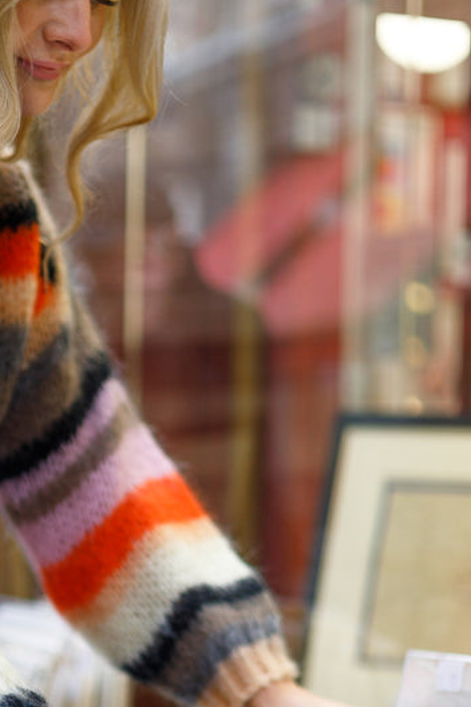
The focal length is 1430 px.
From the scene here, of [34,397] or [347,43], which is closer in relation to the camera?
[34,397]

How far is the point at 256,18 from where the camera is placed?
4750mm

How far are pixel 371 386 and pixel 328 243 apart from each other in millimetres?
511

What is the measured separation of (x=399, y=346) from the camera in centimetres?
461

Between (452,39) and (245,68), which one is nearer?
(452,39)

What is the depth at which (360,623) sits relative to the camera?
8.58 feet

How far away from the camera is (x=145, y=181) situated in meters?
4.38

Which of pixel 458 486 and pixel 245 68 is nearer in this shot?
pixel 458 486

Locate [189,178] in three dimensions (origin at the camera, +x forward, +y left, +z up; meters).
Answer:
(4.70, 0.15, 0.56)

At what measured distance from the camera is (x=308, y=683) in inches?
99.8

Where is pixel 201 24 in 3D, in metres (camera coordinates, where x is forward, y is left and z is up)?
(4.52, 0.11, 1.00)

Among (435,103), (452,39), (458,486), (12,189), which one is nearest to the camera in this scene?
(12,189)

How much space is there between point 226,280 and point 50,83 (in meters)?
3.41

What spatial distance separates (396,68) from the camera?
4344 mm

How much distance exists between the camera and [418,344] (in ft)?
14.7

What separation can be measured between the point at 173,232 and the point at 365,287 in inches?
26.6

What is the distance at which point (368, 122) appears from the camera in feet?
15.6

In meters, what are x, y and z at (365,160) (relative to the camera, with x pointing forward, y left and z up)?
(4.85, -0.43, 0.63)

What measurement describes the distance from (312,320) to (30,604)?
2320mm

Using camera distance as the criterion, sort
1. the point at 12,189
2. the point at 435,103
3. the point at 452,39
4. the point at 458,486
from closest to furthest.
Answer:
the point at 12,189 → the point at 458,486 → the point at 452,39 → the point at 435,103

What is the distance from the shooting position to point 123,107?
1.54 m

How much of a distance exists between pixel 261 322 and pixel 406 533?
7.19 ft

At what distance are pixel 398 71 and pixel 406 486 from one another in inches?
78.0
